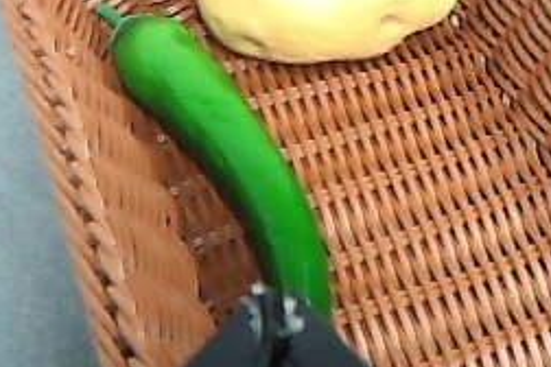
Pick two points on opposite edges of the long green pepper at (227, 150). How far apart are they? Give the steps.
Real size ~ 2.5 cm
Opposite edges: (204, 168), (263, 124)
Size in pixels = sqrt((263 - 204)**2 + (168 - 124)**2) = 74 px
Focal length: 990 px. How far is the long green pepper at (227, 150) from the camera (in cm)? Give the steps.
Depth = focal length * real size / size in pixels = 990 * 2.5 / 74 = 33.4 cm
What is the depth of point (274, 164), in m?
0.31
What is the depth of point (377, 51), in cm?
35.1
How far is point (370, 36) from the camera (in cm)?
34.2
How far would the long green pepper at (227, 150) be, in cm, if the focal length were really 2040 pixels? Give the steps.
Depth = focal length * real size / size in pixels = 2040 * 2.5 / 74 = 68.9 cm
